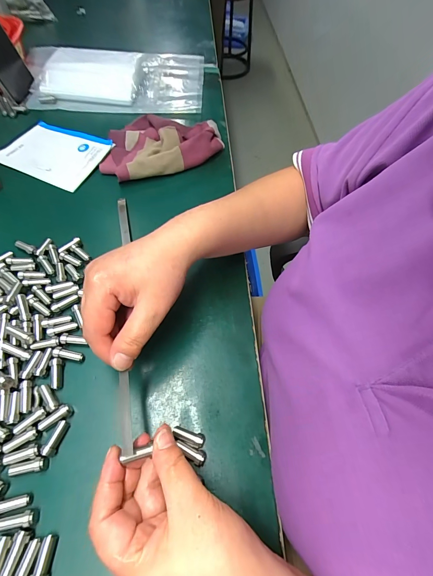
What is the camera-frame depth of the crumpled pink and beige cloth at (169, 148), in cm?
43.9
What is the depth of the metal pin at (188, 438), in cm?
25.0
